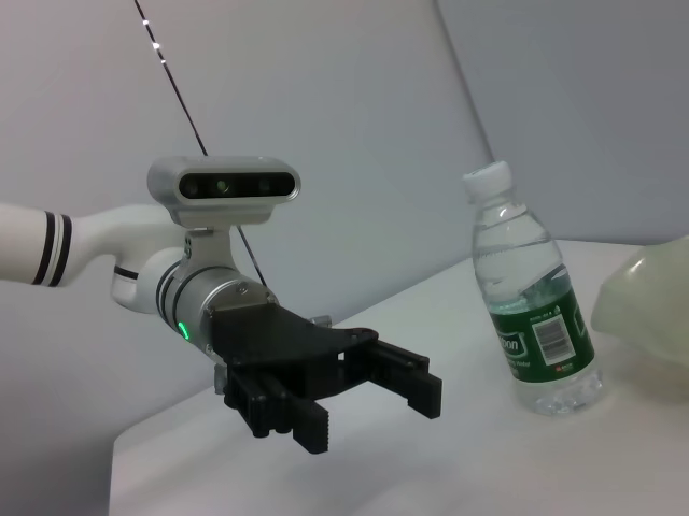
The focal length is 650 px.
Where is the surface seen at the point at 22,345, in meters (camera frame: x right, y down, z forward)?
(-0.377, 0.098, 0.753)

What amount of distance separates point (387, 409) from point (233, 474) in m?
0.142

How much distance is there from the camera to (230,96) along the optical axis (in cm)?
81.0

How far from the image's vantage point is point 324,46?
0.830 meters

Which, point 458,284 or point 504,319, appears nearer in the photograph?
point 504,319

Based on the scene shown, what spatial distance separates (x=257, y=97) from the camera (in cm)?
81.8

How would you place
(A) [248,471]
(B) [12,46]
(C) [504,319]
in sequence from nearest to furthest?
(C) [504,319] → (A) [248,471] → (B) [12,46]

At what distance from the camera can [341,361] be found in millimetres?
338

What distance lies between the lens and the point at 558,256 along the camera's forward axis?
442 millimetres

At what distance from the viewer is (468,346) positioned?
623 mm

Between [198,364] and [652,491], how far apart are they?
23.38 inches

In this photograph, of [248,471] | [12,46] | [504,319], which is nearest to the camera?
[504,319]

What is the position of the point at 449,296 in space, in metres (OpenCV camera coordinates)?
(0.119, 0.044, 0.792)

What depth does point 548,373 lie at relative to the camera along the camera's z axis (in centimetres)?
44.1

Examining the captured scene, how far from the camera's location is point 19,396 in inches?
29.76

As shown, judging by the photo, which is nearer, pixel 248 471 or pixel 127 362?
pixel 248 471

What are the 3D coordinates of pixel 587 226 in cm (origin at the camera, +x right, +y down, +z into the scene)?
(28.2, -4.0, 78.5)

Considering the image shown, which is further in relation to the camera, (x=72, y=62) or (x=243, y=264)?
(x=243, y=264)

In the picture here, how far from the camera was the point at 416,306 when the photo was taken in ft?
2.622

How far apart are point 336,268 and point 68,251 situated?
457 millimetres

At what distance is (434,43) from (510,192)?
49.5cm

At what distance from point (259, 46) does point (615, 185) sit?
45.0 cm

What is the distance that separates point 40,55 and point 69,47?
0.032 metres
